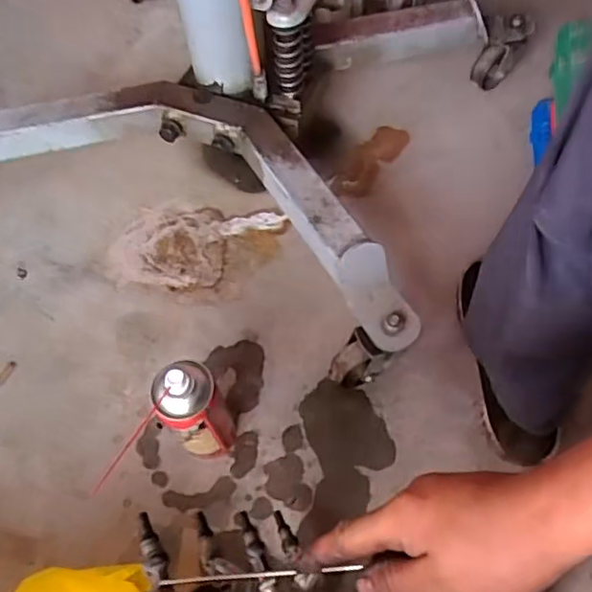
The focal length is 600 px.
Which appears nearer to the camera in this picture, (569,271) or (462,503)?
(462,503)

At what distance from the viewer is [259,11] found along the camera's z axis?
697 millimetres

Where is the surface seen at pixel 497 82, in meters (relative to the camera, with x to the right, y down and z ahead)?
(0.325, -0.344, 0.961)

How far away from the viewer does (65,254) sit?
2.788ft

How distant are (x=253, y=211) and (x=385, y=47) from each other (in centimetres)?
30.7

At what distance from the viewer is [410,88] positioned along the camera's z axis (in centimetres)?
92.2

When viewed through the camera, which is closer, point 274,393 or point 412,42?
point 274,393

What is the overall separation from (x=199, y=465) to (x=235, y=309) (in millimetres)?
204

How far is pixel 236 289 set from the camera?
80.2 centimetres

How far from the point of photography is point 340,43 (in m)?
0.848

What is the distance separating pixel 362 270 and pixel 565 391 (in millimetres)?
242

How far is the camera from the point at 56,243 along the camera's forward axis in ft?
2.813

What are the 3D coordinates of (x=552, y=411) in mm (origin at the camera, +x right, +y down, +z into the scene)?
(253, 114, 589)

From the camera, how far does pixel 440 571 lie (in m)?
0.307

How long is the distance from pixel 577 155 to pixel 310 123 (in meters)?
0.596

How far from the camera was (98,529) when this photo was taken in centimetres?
66.5

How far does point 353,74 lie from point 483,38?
8.23 inches

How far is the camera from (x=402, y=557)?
1.084 feet

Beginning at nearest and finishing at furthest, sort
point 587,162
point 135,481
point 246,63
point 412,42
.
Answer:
point 587,162
point 135,481
point 246,63
point 412,42

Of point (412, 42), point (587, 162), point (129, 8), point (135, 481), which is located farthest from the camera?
point (129, 8)

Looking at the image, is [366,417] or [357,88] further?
[357,88]

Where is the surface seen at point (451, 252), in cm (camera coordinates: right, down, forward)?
(22.0, -6.2, 84.1)

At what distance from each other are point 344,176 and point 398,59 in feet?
0.616
